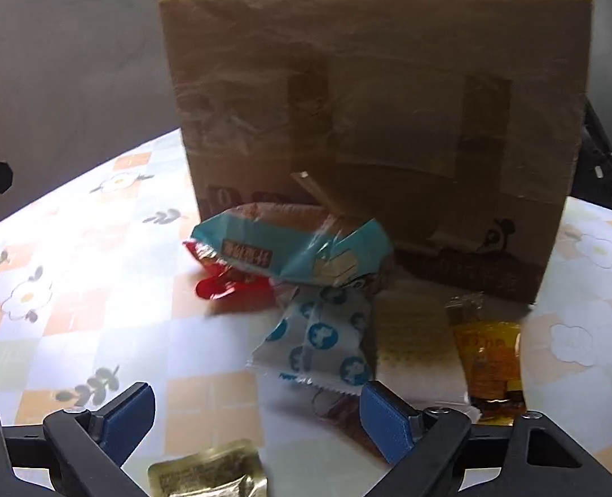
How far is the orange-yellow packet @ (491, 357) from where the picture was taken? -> 0.228 metres
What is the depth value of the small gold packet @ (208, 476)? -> 0.194 metres
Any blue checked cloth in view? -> no
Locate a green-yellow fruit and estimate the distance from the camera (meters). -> green-yellow fruit not found
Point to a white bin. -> not found
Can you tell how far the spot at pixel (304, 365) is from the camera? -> 0.227 metres
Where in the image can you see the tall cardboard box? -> (378, 121)
